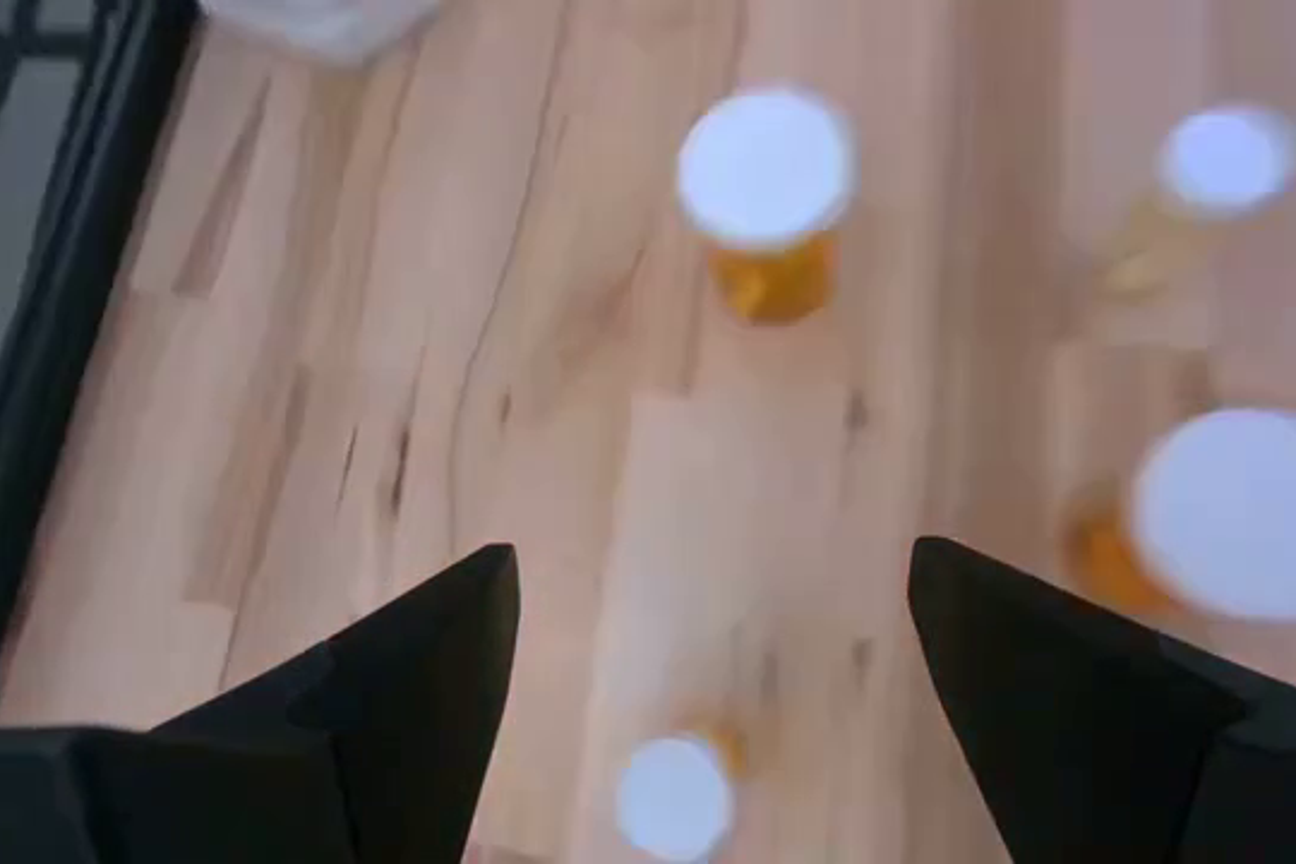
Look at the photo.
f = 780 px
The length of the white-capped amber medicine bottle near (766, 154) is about 7.4 centimeters.
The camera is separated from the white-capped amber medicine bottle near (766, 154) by 20.7 centimeters.
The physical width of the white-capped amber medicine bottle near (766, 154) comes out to 4.3 centimeters.
